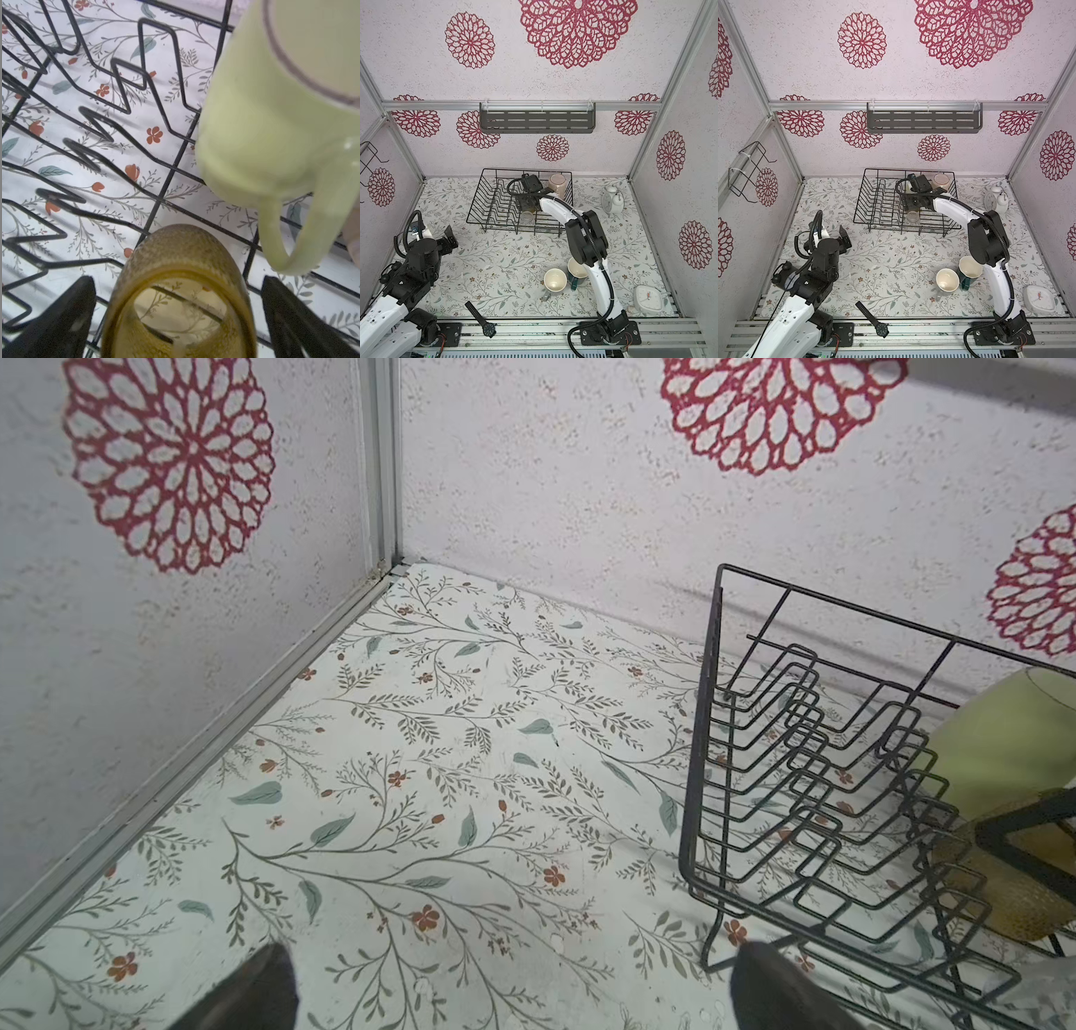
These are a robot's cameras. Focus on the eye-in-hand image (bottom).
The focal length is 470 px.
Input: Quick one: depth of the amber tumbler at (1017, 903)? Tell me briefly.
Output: Close to 31.7cm.
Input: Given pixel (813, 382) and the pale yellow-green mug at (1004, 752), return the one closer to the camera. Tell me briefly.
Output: the pale yellow-green mug at (1004, 752)
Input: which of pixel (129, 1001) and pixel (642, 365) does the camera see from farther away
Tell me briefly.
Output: Pixel (642, 365), I'd say.
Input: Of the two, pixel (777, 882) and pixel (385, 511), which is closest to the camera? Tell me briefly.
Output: That would be pixel (777, 882).
